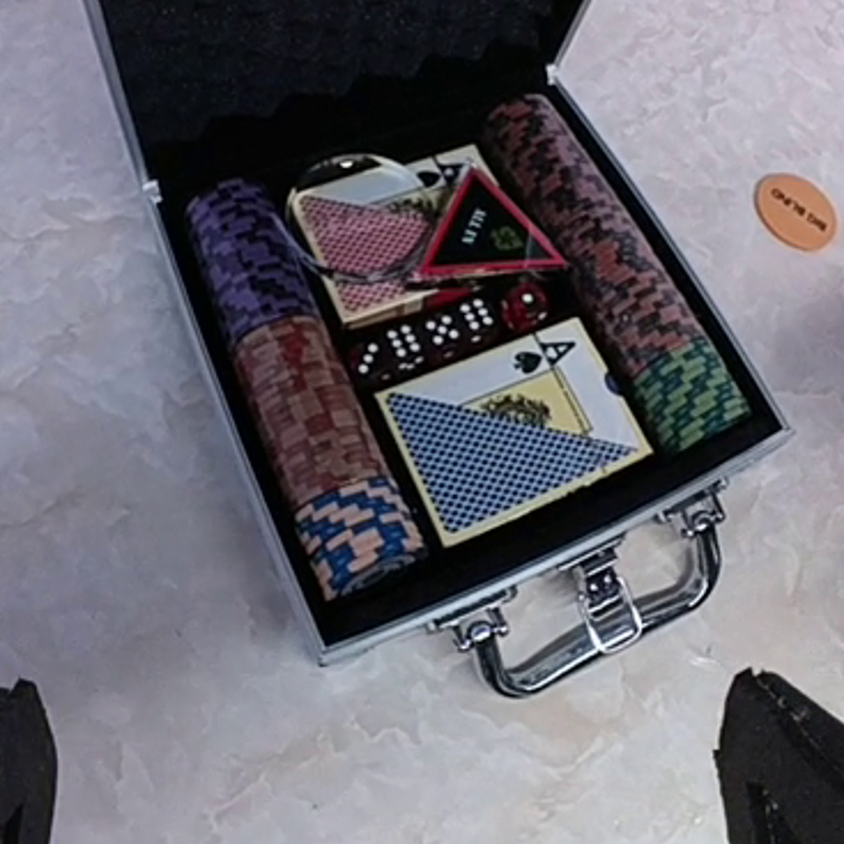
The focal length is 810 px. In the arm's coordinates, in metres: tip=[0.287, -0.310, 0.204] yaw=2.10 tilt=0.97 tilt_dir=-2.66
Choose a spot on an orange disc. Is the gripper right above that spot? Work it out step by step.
Orange disc: pixel (796, 208)
Spot straight below the gripper: (347, 744)
Error right in the picture ≈ 0.237 m
Error up in the picture ≈ 0.243 m
Picture right, in the arm's axes = (cos(yaw), sin(yaw)) = (cos(2.10), sin(2.10)) = (-0.505, 0.863)
Picture up, in the arm's axes = (-sin(yaw), cos(yaw)) = (-0.863, -0.505)
Move = error right × picture right + error up × picture up = 0.237 × (-0.505, 0.863) + 0.243 × (-0.863, -0.505) = (-0.329, 0.082) m
Target = tip + move = (0.287, -0.310) + (-0.329, 0.082) = (-0.042, -0.228) m
Distance to move = √((-0.329)² + 0.082²) = 0.339 m
Lined up (within 0.02 m)? 0.339 ≥ 0.02, so no
